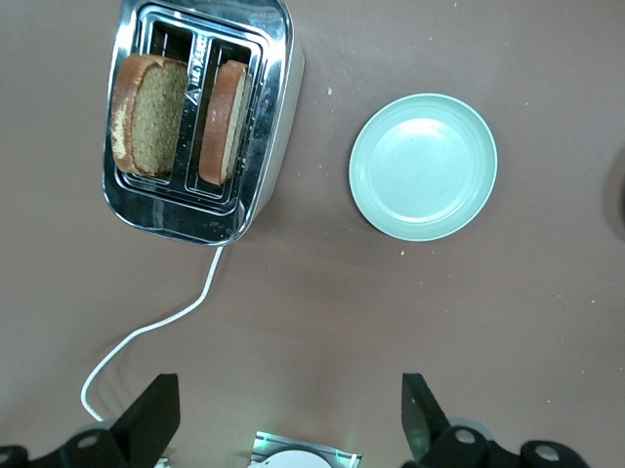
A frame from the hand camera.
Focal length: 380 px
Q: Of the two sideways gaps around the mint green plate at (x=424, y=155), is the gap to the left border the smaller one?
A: no
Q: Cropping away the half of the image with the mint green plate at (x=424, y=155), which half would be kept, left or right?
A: left
